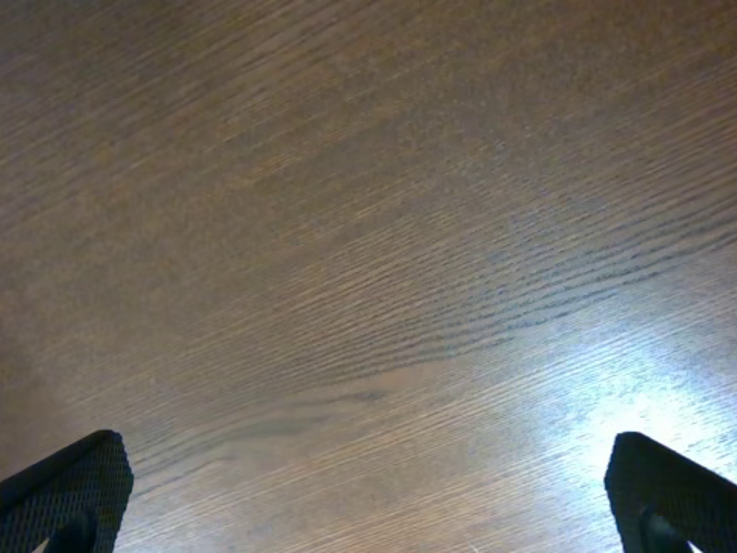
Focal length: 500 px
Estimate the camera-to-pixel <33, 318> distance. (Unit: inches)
About 10.9 in from the camera.
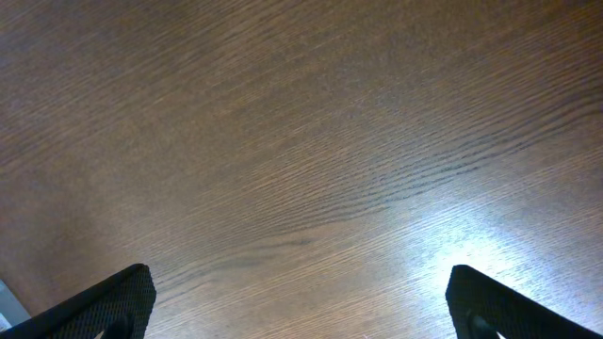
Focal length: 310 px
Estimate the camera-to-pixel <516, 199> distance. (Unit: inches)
About 10.3 in from the camera.
